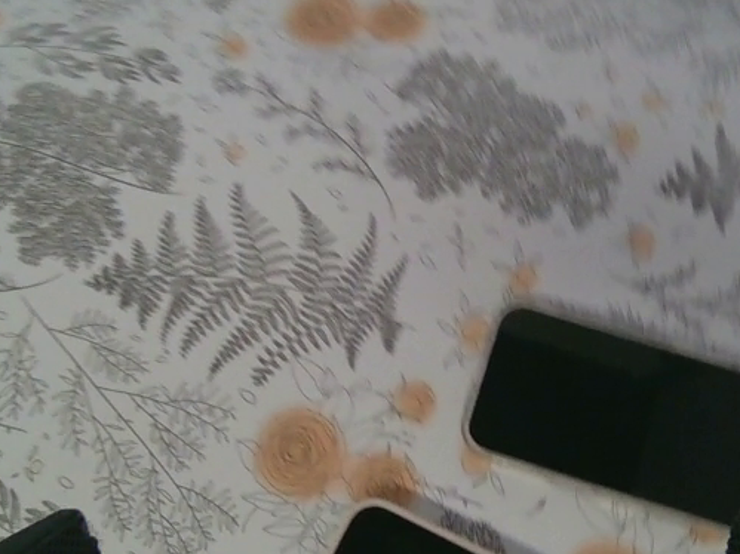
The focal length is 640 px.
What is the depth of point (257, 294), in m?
0.309
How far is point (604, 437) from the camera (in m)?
0.279
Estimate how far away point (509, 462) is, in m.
0.281
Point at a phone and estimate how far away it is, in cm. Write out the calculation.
Position in the image: (653, 424)
Opposite edges: (630, 495), (673, 352)
Apparent span = √((673 - 630)² + (495 - 352)²) = 149 px
Real span ≈ 6.8 cm
Distance = focal length · real span / apparent span = 640 · 6.8 / 149 = 29.2 cm
